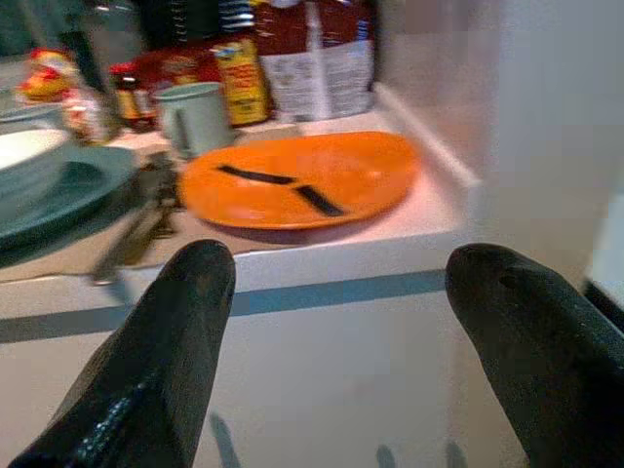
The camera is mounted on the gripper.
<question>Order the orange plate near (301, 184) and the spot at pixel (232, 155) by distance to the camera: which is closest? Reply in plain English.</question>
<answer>The orange plate near (301, 184) is closer to the camera.</answer>
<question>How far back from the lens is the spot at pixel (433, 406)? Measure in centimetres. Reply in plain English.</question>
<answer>Somewhere near 40.1 cm.</answer>
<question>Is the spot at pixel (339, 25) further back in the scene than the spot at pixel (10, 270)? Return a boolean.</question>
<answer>True</answer>
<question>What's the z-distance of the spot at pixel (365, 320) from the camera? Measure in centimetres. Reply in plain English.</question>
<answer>Looks like 33.8 cm.</answer>
